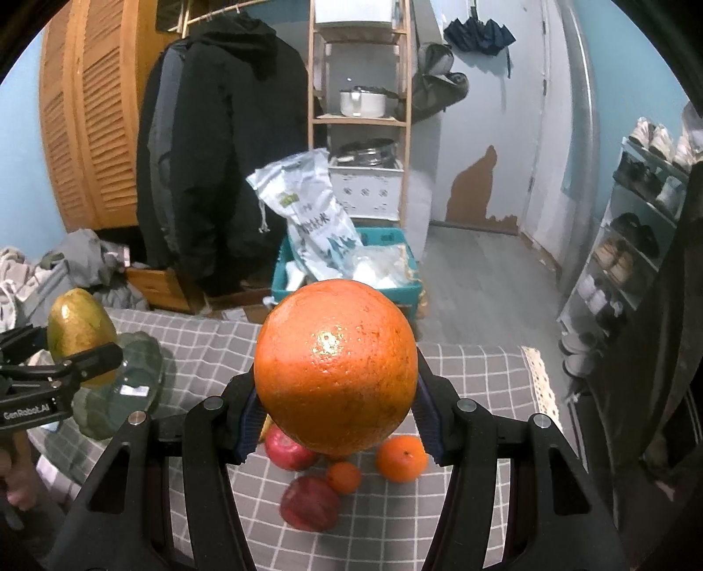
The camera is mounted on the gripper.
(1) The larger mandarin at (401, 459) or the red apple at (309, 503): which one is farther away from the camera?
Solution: larger mandarin
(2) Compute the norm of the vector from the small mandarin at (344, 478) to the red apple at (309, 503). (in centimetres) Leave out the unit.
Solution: 6.1
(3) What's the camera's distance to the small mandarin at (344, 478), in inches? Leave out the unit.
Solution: 10.3
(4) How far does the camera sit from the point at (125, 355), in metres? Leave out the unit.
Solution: 0.400
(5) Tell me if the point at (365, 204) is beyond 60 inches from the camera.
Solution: no
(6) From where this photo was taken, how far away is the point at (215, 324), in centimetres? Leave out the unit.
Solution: 47.9
